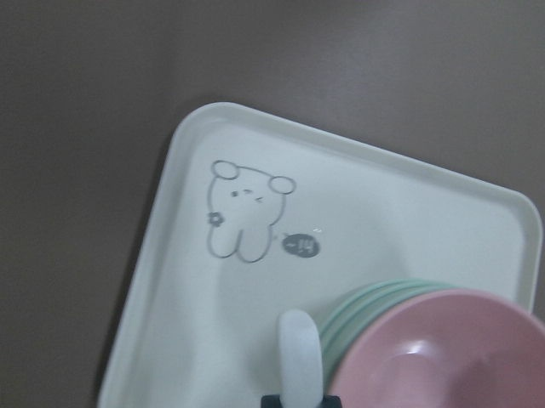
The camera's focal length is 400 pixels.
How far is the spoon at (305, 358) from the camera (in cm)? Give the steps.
True size ≈ 1.6 cm
Opposite edges: (279, 359), (321, 358)
Apparent size = sqrt((321 - 279)^2 + (359 - 358)^2) = 42 px
Depth = focal length * true size / apparent size = 400 * 1.6 / 42 = 15.2 cm
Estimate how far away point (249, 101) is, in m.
0.275
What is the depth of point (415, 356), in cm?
26.6
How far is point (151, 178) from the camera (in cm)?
25.2
